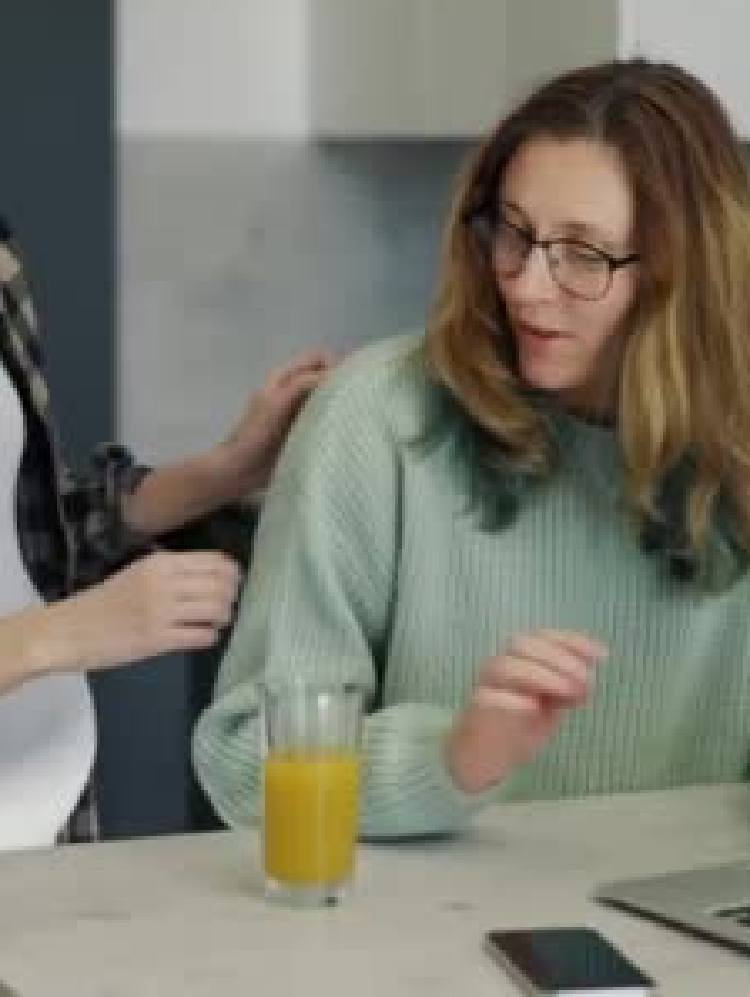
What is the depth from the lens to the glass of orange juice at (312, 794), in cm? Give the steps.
Edge pixels: (314, 684), (307, 901)
Physical span across the view ≈ 13.0 cm
Span in pixels = √((314 − 307)² + (901 − 684)²) = 217 px
Focal length ≈ 2940 px
Distance = focal length × physical span / span in pixels = 2940 × 13.0 / 217 = 176.1 cm
